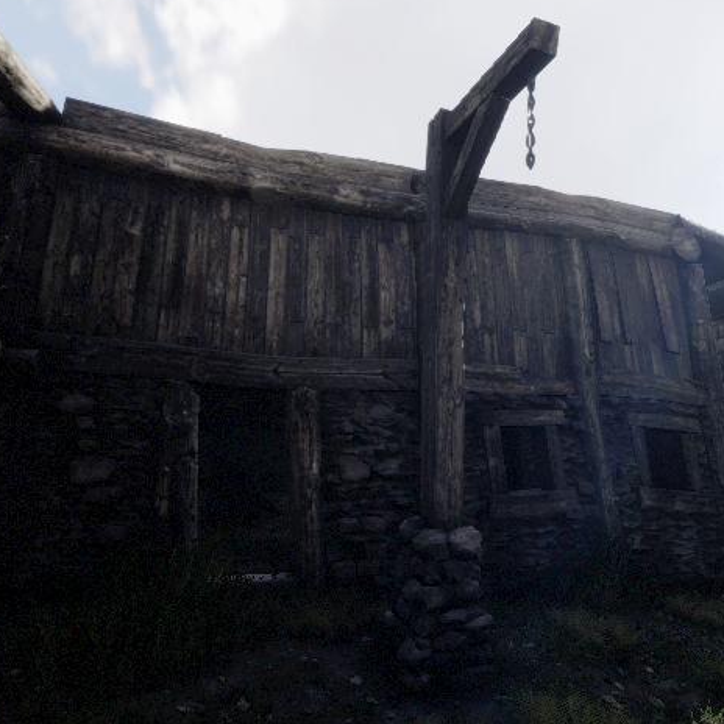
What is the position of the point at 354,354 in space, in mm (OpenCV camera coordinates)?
(-76, -74, 6519)

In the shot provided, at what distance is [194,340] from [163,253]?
1.14 m

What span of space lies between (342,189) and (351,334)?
6.58ft

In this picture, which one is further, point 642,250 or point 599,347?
point 642,250

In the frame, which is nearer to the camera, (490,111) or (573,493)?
(490,111)

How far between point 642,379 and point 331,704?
6.39 m

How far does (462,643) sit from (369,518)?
7.56ft

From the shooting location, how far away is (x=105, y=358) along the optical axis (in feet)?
19.1

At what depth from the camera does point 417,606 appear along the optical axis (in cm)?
387

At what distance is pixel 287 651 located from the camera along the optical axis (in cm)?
424

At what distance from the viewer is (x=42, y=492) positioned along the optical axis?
542cm

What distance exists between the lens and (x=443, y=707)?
3519mm

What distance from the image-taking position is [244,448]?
14957 millimetres

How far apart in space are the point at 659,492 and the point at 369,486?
441 cm

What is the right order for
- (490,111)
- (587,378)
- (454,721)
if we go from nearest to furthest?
(454,721) → (490,111) → (587,378)

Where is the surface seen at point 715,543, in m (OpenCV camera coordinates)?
(5.41, 2.78, 7.02)

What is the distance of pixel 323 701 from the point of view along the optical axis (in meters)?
3.52

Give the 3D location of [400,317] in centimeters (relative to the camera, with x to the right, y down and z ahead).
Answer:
(53, -58, 677)

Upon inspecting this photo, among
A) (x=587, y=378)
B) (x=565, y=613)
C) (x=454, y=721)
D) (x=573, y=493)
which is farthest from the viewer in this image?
(x=587, y=378)

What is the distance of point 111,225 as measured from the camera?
626cm

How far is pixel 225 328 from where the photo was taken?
246 inches

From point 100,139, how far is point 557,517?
292 inches
